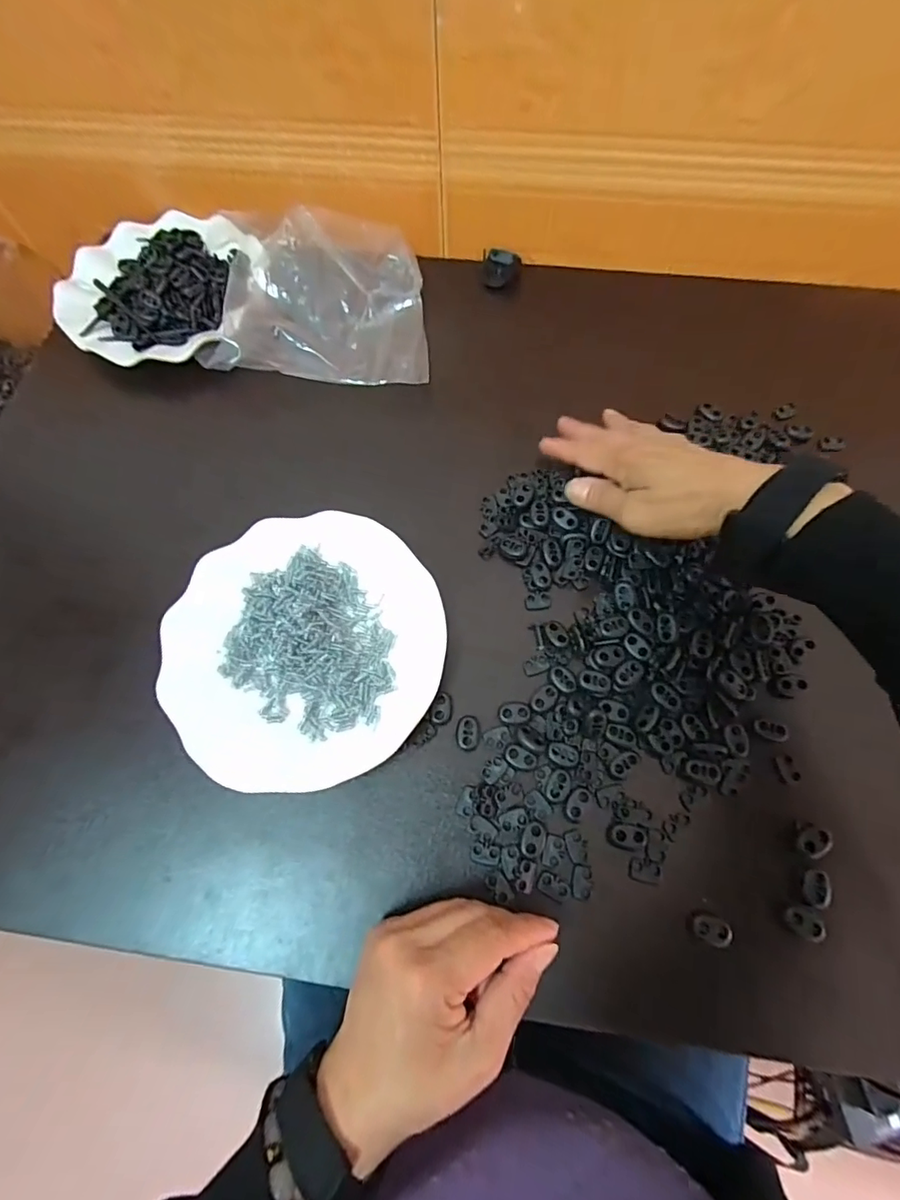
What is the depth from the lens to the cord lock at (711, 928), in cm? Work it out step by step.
Opposite edges: (691, 918), (732, 941)
Actual size across the view ≈ 2.7 cm
Apparent size = √((732 - 691)² + (941 - 918)²) = 47 px
Focal length ≈ 500 px
Distance from the camera = focal length × actual size / apparent size = 500 × 2.7 / 47 = 28.7 cm
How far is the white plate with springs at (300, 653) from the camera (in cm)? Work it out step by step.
Opposite edges: (159, 649), (446, 649)
Actual size across the view ≈ 19.5 cm
Apparent size = 446 - 159 = 287 px
Distance from the camera = focal length × actual size / apparent size = 500 × 19.5 / 287 = 34.0 cm
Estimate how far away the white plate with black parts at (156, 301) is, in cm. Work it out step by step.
Opposite edges: (54, 320), (259, 240)
Actual size across the view ≈ 20.0 cm
Apparent size = √((259 - 54)² + (320 - 240)²) = 220 px
Distance from the camera = focal length × actual size / apparent size = 500 × 20.0 / 220 = 45.5 cm
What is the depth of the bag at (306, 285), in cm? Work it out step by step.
Opposite edges: (209, 352), (429, 352)
Actual size across the view ≈ 19.2 cm
Apparent size = 429 - 209 = 220 px
Distance from the camera = focal length × actual size / apparent size = 500 × 19.2 / 220 = 43.6 cm
